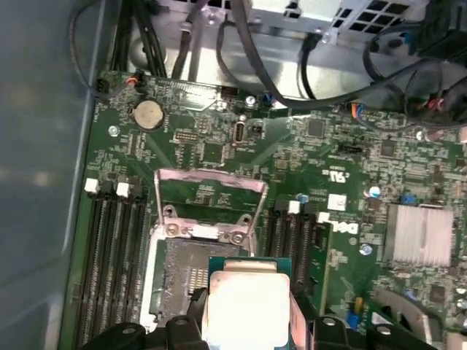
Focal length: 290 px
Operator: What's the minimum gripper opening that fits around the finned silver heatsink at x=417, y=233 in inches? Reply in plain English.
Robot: The finned silver heatsink at x=417, y=233 is roughly 1.9 inches across.
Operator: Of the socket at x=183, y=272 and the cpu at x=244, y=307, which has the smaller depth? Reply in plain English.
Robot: Looking at the socket at x=183, y=272 and the cpu at x=244, y=307, the camera sits closer to the cpu.
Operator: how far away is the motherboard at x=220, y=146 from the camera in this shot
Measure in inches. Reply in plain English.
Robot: The camera sees the motherboard at x=220, y=146 at a depth of 8.4 inches.
